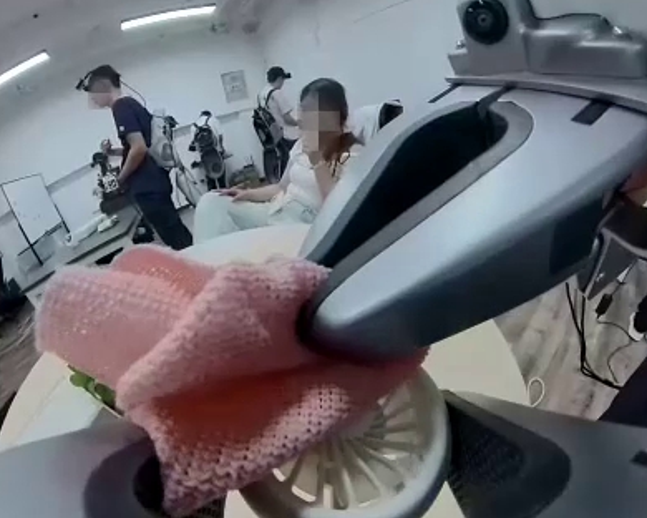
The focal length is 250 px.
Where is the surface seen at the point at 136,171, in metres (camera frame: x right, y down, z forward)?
(-1.179, -0.561, 1.361)

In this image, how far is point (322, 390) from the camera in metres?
0.07

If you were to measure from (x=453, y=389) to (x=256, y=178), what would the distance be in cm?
515.1

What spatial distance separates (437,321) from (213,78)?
5.42m

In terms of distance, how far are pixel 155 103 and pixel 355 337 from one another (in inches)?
204.52

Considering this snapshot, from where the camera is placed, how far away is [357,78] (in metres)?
2.89

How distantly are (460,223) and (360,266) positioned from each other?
1.16 inches

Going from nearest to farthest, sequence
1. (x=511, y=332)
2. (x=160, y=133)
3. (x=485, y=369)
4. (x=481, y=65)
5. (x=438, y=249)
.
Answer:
1. (x=438, y=249)
2. (x=481, y=65)
3. (x=485, y=369)
4. (x=511, y=332)
5. (x=160, y=133)

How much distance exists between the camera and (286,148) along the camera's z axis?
293.9cm

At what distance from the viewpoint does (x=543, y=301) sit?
3.933 feet

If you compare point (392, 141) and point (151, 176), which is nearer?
point (392, 141)

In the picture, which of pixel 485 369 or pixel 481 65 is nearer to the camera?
pixel 481 65

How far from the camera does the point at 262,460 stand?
6.1 centimetres

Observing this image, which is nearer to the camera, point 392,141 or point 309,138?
point 392,141

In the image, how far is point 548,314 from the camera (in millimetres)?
1117

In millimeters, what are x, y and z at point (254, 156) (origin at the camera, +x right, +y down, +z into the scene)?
(-1418, -2103, 4930)

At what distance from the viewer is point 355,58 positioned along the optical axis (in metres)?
2.75

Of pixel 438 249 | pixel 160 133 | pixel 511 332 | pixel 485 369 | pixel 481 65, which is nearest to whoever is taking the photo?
pixel 438 249

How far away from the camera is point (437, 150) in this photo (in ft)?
0.33

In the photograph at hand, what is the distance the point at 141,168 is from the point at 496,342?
1889 mm

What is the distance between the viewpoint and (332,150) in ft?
3.62

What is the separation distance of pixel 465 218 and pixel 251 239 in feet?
2.32

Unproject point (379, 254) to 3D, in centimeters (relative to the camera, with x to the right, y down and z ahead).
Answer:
(1.5, -0.1, 6.9)
